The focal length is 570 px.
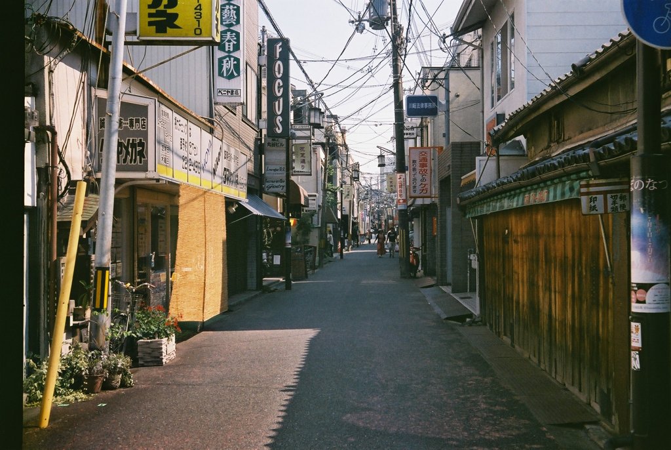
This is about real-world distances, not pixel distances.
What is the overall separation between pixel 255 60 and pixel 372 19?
24.3ft

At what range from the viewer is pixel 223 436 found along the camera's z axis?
6051 millimetres

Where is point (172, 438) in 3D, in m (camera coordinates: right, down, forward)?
(-1.72, 2.25, 6.01)

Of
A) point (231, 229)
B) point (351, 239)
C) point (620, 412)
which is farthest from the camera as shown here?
point (351, 239)

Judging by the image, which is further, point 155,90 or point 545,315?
point 155,90

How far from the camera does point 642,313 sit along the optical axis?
4.88 metres

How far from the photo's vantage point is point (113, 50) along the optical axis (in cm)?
820

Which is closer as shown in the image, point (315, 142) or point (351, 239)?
point (315, 142)

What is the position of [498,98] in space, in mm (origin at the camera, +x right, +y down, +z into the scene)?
(4911, -3789, 17125)

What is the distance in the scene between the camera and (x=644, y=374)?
4.90 m

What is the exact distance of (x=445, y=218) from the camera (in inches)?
903

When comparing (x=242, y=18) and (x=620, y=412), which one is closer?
(x=620, y=412)

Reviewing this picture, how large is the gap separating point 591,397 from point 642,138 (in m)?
3.46

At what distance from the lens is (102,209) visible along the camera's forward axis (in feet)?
26.8

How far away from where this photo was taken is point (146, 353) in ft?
31.6

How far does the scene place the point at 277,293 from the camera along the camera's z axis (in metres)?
21.8

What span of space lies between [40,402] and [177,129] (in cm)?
585

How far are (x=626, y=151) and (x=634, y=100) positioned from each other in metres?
3.53

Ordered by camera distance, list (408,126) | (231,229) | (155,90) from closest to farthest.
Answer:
(155,90)
(231,229)
(408,126)

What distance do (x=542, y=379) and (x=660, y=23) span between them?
539 centimetres

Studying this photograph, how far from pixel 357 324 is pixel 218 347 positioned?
3.80 metres

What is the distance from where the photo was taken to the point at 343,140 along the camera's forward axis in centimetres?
7512

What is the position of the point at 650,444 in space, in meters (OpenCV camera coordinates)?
(2.70, 1.88, 4.88)
